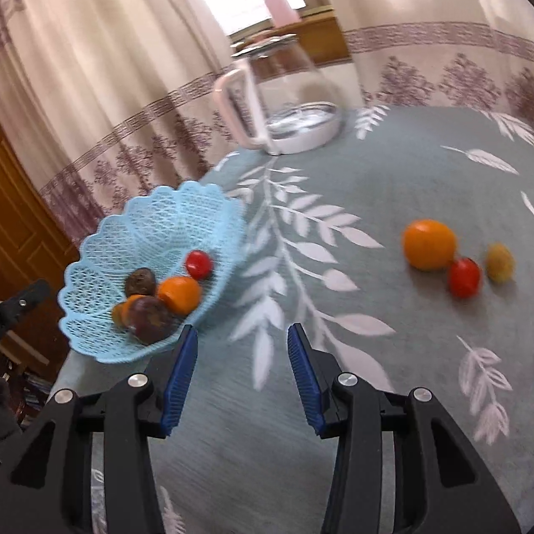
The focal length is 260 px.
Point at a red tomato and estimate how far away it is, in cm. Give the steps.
Location: (199, 263)
Endpoints: (192, 250), (205, 278)
Span in pixels = sqrt((205 - 192)**2 + (278 - 250)**2) = 31 px
Actual span ~ 2.9 cm
Distance from the camera = focal length * actual span / span in pixels = 260 * 2.9 / 31 = 24.3 cm
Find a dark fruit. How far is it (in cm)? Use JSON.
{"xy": [140, 282], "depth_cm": 24.8}
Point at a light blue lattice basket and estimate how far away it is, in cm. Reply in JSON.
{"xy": [157, 229], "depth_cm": 31.1}
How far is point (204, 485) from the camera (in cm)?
11.9
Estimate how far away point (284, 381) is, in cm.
15.7
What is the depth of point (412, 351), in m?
0.130
